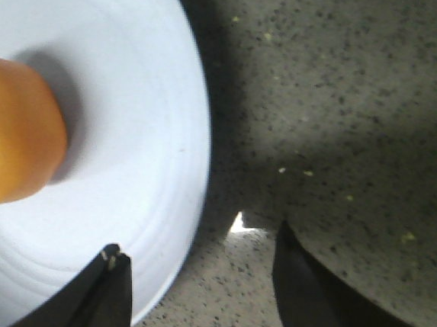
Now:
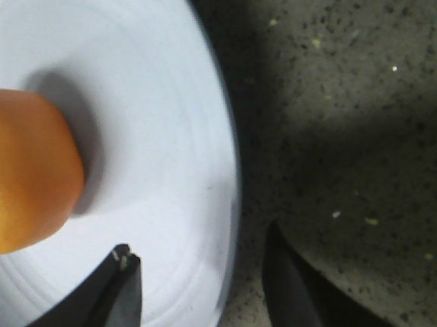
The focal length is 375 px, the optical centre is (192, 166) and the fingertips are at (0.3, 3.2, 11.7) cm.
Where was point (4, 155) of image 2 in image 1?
[4, 107]
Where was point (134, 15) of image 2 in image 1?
[122, 6]
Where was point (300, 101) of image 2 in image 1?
[256, 81]
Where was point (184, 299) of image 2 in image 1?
[155, 249]
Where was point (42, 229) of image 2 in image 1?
[28, 183]
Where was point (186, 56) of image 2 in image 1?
[167, 39]
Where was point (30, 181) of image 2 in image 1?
[25, 133]
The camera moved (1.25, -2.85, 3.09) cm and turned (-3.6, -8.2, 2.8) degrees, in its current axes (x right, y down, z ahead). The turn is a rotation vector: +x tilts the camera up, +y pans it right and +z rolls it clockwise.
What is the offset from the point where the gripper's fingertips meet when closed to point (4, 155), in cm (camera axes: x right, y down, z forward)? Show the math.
In image 1: (4, 107)
Lens distortion: small
With the camera's turn undone = (4, 107) rotated by (3.6, 8.2, -2.8) degrees = (62, 94)
Disparity in y = 94 - 155 = -61 px
Pixels from centre = 94 - 166 = -72 px
Depth = (focal length × move down - pixels from centre × move ahead) / disparity = (375 × (-2.85) - (-72) × 3.09) / (-61) = (-1068.75 - (-222.48)) / (-61) = -846.27 / (-61) = 13.9 cm
Right of the camera = (x - centre x) × depth / focal length = (4 - 192) × 13.9 / 375 = -7.0 cm
Down from the camera = (y - centre y) × depth / focal length = (155 - 166) × 13.9 / 375 = -0.4 cm
From the fingertips = (right, down, depth) - fingertips = (-7.0, -0.4, 13.9) - (0.3, 3.2, 11.7) = (-7.3, -3.6, 2.2) cm
Between the fingers? no
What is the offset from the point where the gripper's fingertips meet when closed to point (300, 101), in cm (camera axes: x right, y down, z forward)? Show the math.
In image 1: (256, 81)
Lens distortion: small
With the camera's turn undone = (256, 81) rotated by (3.6, 8.2, -2.8) degrees = (310, 48)
Disparity in y = 48 - 101 = -53 px
Pixels from centre = 48 - 166 = -118 px
Depth = (focal length × move down - pixels from centre × move ahead) / disparity = (375 × (-2.85) - (-118) × 3.09) / (-53) = (-1068.75 - (-364.62)) / (-53) = -704.13 / (-53) = 13.3 cm
Right of the camera = (x - centre x) × depth / focal length = (300 - 192) × 13.3 / 375 = 3.8 cm
Down from the camera = (y - centre y) × depth / focal length = (101 - 166) × 13.3 / 375 = -2.3 cm
From the fingertips = (right, down, depth) - fingertips = (3.8, -2.3, 13.3) - (0.3, 3.2, 11.7) = (3.5, -5.5, 1.6) cm
Between the fingers? no
